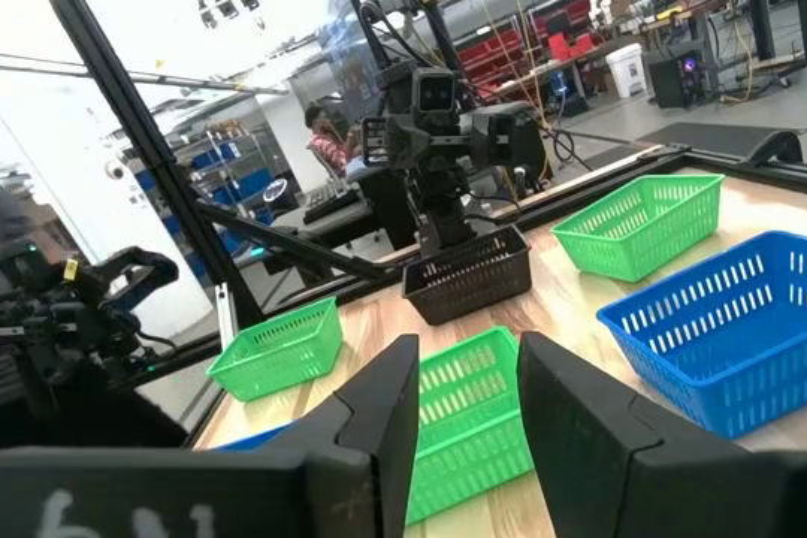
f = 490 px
Q1. If this photo were printed on thin paper and viewed from the front, which side would the blue basket seen at x=762, y=328 be on, right or left?
A1. Right

Q2. Is the green basket seen at x=655, y=226 closer to the image's left edge than to its right edge?
A2. No

